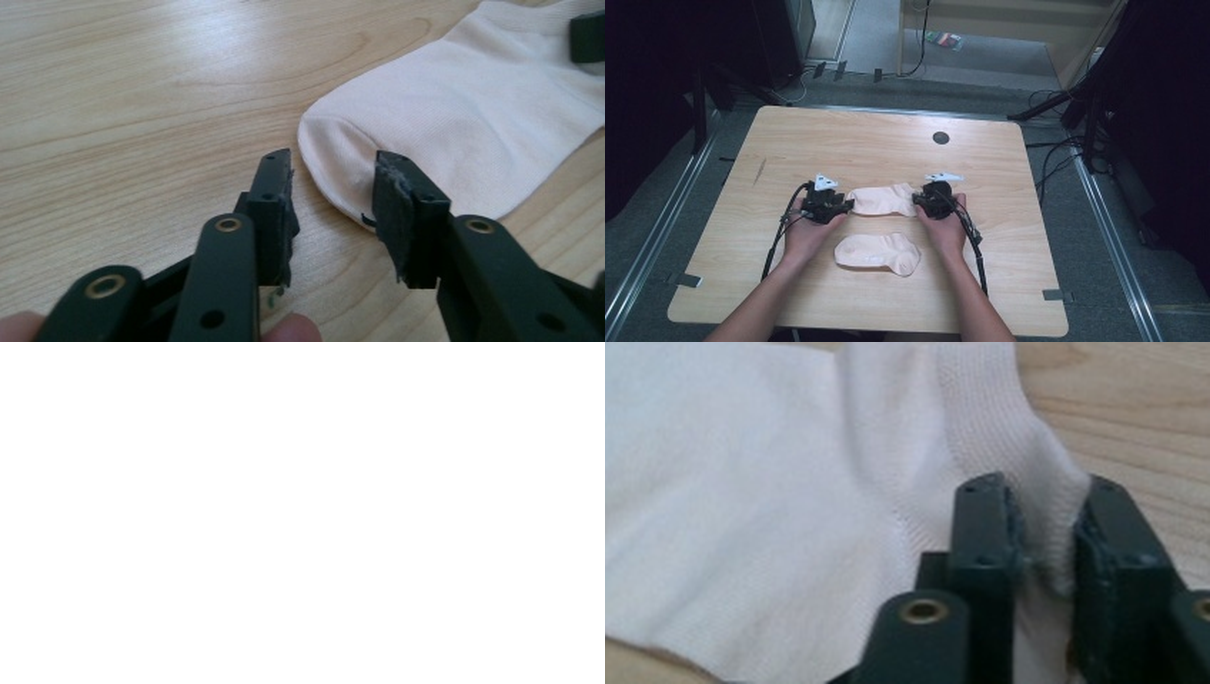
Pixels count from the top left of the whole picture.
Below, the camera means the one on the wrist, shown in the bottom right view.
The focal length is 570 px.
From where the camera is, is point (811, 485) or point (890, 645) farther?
point (811, 485)

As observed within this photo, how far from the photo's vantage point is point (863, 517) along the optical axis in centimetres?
10.6

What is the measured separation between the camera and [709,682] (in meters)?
0.103

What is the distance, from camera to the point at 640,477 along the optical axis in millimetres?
134

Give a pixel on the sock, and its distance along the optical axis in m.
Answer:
(698, 480), 0.129 m

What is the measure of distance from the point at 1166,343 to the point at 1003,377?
0.147 feet

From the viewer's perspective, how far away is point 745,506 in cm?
12.0

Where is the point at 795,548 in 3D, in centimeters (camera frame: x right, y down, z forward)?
(-2.0, 0.6, 10.8)

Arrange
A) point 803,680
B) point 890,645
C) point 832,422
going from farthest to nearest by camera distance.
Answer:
1. point 832,422
2. point 803,680
3. point 890,645

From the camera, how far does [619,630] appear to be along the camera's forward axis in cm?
12.9

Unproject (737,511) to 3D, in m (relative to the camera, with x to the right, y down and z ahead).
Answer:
(-0.033, 0.000, 0.120)

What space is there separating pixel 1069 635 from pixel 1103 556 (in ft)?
0.059

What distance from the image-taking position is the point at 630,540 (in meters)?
0.127

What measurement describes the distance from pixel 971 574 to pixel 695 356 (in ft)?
0.380

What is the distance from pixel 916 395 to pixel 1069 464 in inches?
1.62

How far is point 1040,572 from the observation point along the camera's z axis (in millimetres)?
89

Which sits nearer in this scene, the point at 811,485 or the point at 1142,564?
the point at 1142,564

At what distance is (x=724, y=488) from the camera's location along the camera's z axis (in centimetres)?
12.5
